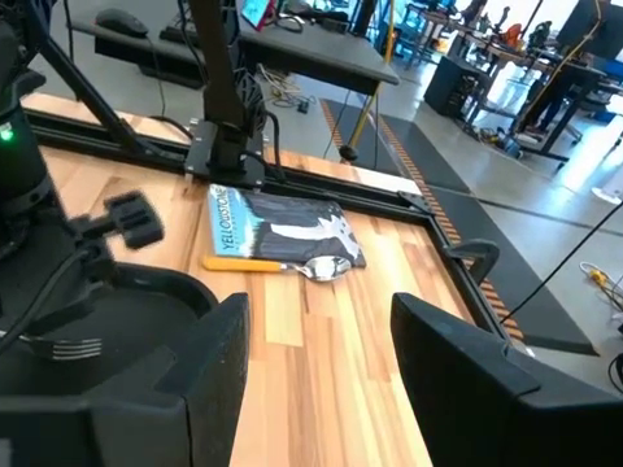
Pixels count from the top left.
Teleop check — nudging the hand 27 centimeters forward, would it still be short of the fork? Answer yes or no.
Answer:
no
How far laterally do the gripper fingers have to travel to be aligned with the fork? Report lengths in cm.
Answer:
21.9 centimeters left
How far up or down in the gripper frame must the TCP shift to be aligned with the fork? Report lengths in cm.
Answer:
16.9 centimeters down
